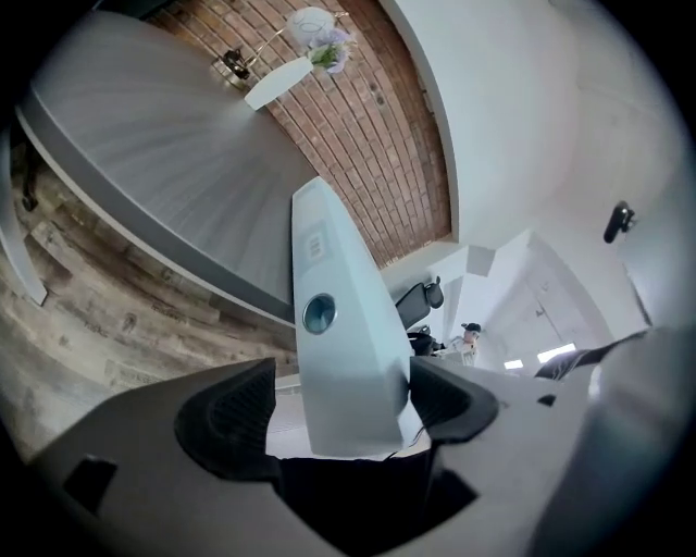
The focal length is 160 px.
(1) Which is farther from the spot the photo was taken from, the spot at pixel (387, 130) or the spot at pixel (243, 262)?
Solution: spot at pixel (387, 130)
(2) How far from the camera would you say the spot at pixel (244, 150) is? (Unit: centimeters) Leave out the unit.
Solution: 17.7
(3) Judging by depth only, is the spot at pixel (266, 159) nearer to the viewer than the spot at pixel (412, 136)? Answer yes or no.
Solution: yes
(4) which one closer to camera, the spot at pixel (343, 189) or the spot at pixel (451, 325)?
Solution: spot at pixel (343, 189)
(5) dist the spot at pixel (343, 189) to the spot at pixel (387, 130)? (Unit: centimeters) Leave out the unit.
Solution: 38.7
